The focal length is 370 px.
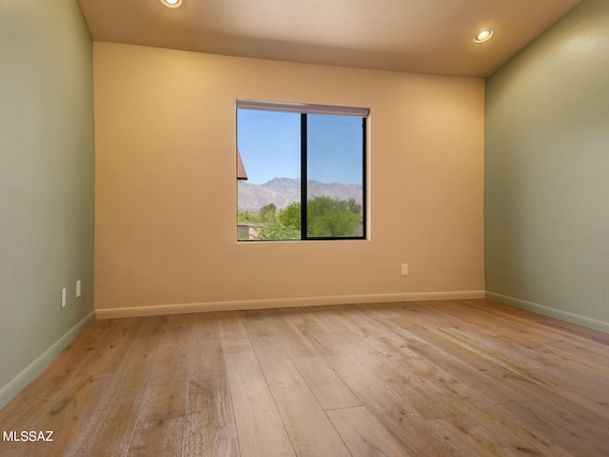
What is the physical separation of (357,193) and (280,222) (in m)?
0.86

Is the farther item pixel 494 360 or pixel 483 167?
pixel 483 167

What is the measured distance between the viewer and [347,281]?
369 cm

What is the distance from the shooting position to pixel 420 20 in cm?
311

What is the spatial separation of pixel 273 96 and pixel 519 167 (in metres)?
2.42

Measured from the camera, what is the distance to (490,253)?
3910 mm

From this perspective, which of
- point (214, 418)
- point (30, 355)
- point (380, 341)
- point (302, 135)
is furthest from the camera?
point (302, 135)

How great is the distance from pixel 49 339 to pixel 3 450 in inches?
37.9

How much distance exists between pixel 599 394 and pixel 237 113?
131 inches

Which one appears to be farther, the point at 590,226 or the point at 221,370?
the point at 590,226

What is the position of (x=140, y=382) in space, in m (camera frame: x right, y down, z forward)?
(-0.81, 0.76, 1.84)

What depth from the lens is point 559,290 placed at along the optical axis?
312 centimetres

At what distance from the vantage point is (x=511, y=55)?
3597 mm

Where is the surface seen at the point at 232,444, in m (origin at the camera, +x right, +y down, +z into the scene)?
(-0.25, 0.76, 1.30)

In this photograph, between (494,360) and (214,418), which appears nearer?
(214,418)

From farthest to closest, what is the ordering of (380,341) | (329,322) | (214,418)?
(329,322)
(380,341)
(214,418)

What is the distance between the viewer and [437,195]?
3.90 meters

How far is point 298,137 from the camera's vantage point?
3.74m

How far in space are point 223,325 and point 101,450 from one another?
1.62m

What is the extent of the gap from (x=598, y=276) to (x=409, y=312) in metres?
1.44

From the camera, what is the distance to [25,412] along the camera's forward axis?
1.52 m

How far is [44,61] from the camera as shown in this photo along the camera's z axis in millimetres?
2068

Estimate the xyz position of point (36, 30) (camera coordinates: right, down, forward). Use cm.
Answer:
(-142, -105, 197)
